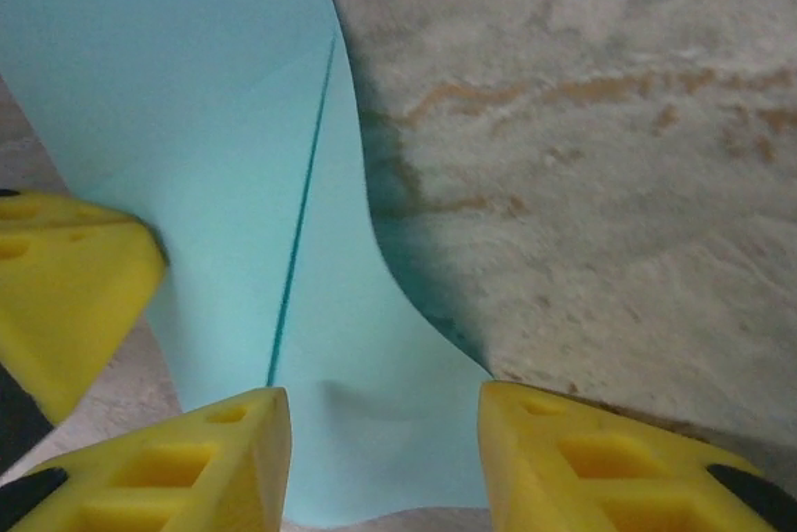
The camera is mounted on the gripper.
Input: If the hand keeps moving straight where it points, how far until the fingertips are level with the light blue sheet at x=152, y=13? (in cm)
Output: Approx. 3.8 centimeters
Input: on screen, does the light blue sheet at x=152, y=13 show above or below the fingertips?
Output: Above
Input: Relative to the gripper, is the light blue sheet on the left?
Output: Yes
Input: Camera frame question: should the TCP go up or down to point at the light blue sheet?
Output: Up
